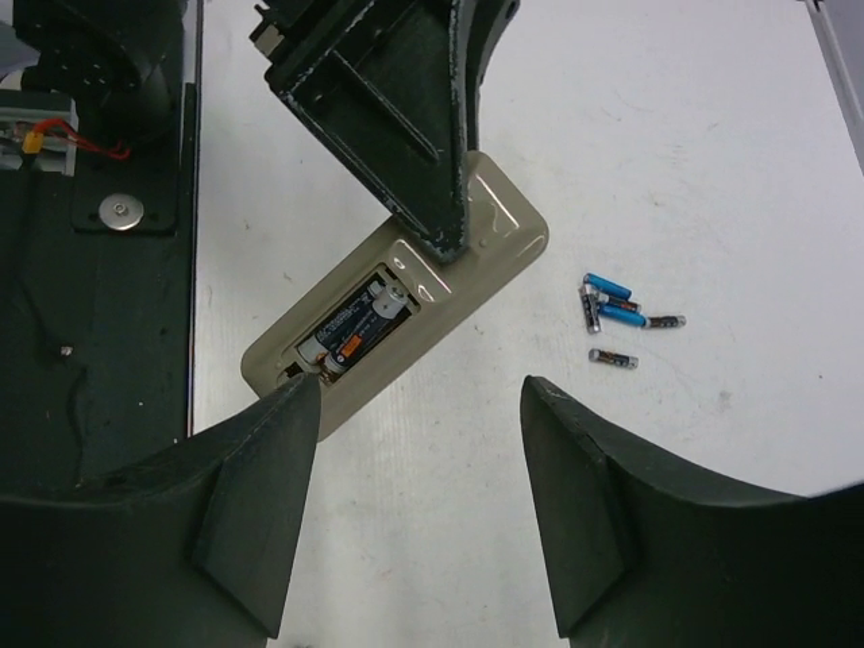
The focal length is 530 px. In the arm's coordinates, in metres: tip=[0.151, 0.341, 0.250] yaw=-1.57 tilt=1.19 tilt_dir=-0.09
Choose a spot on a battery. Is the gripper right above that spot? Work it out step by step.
Battery: pixel (338, 327)
Going straight down, the gripper lands at: (341, 453)
Offset right in the image ≈ -0.020 m
Offset up in the image ≈ 0.034 m
Image right, in the arm's axes = (cos(yaw), sin(yaw)) = (cos(-1.57), sin(-1.57)) = (0.001, -1.000)
Image up, in the arm's axes = (-sin(yaw), cos(yaw)) = (1.000, 0.001)
Move = offset right × image right + offset up × image up = -0.020 × (0.001, -1.000) + 0.034 × (1.000, 0.001) = (0.034, 0.020) m
New position = tip + move = (0.151, 0.341) + (0.034, 0.020) = (0.185, 0.361) m
Length of the move = √(0.034² + 0.020²) = 0.039 m
Lined up (within 0.02 m)? 0.039 ≥ 0.02, so no
